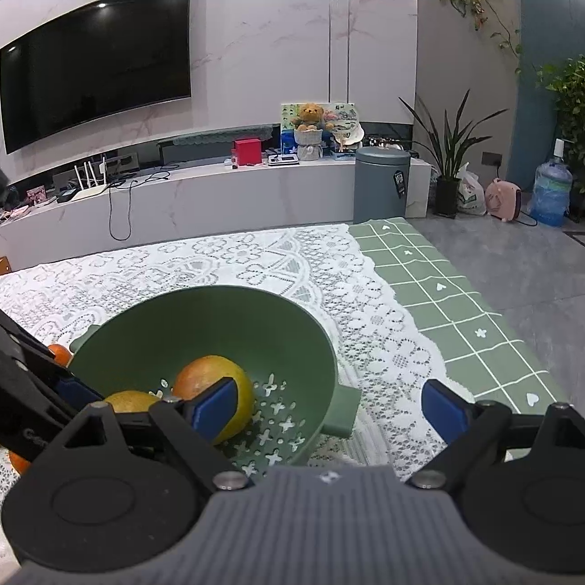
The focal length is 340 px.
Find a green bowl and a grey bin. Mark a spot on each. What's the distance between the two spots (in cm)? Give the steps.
Green bowl: pixel (254, 327), depth ≈ 27.6 cm
Grey bin: pixel (379, 167), depth ≈ 133.1 cm
Offset in the image plane ≈ 64.8 cm
Depth offset = 133.1 - 27.6 = 105.5 cm
Straight-line distance = √(offset in the image plane² + depth offset²) = √(64.8² + 105.5²) = 123.8 cm
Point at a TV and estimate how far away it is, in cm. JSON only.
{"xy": [106, 57], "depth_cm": 103.3}
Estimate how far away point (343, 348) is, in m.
0.332
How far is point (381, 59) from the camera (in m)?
1.453
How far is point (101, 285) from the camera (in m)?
0.430
